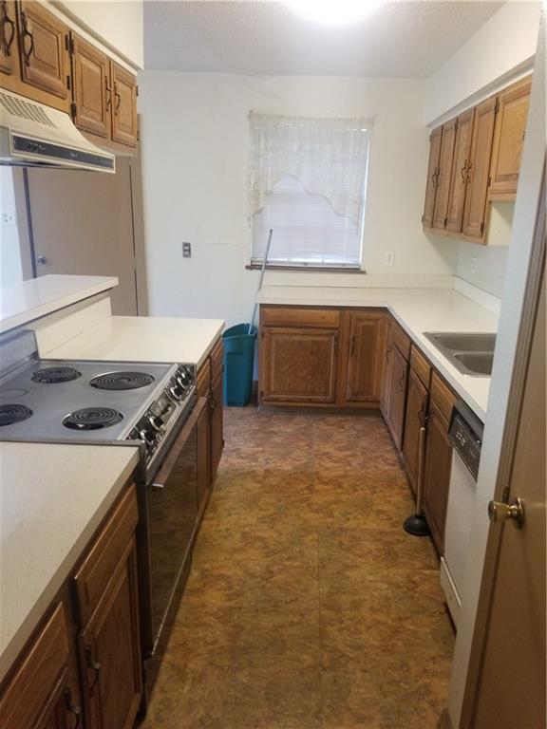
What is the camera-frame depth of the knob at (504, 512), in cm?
113.0
